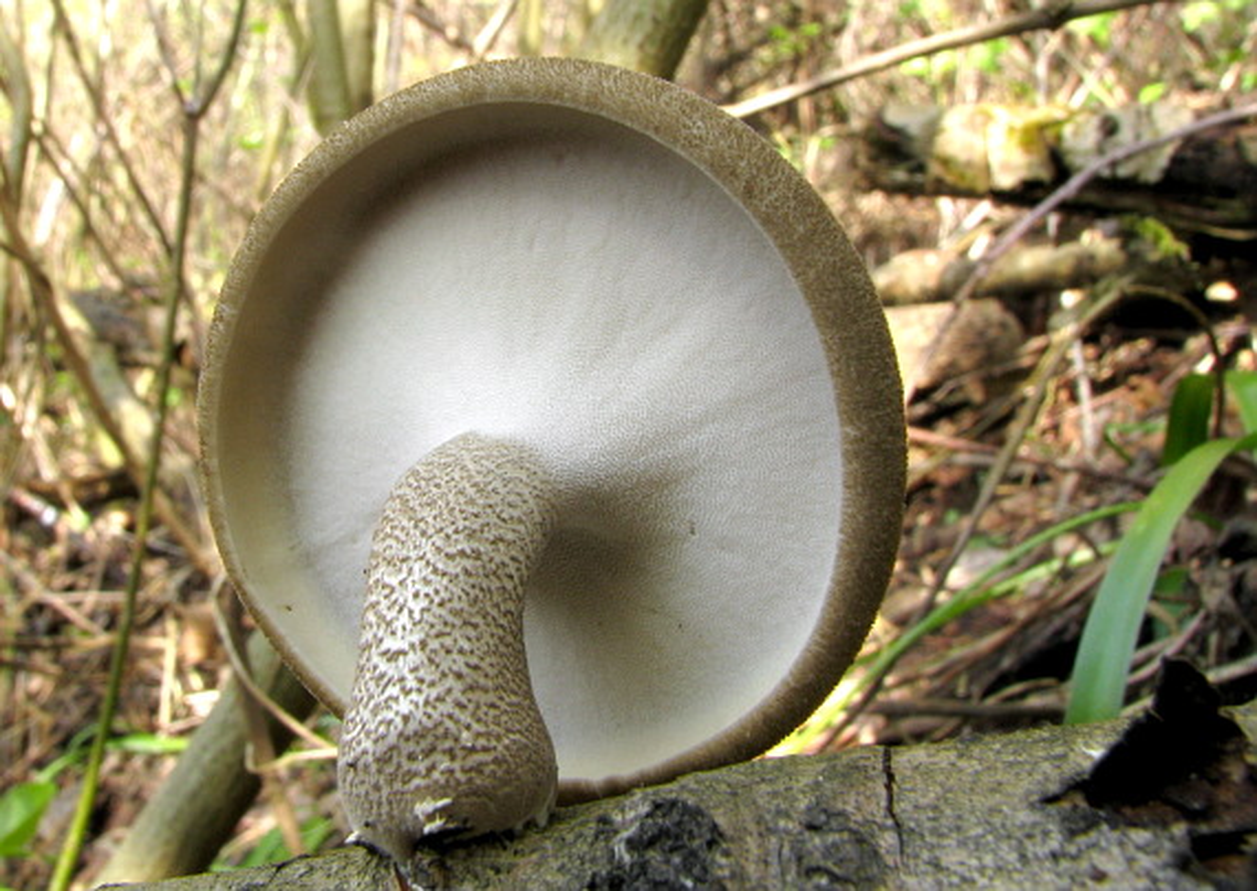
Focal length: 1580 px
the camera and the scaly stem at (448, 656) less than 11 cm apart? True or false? false
